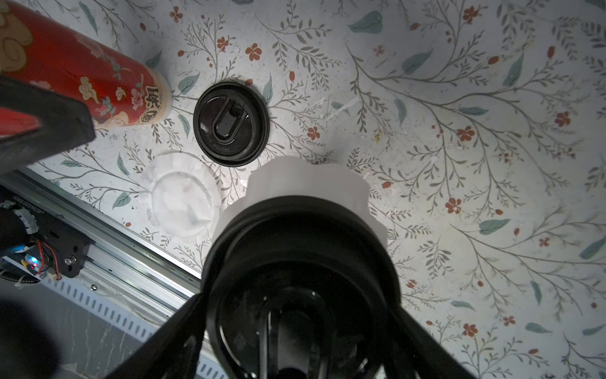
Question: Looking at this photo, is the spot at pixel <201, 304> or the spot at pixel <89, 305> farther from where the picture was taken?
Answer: the spot at pixel <89, 305>

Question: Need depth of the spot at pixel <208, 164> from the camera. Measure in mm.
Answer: 263 millimetres

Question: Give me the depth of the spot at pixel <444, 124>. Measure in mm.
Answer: 228 millimetres

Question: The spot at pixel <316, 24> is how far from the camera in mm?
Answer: 218 millimetres

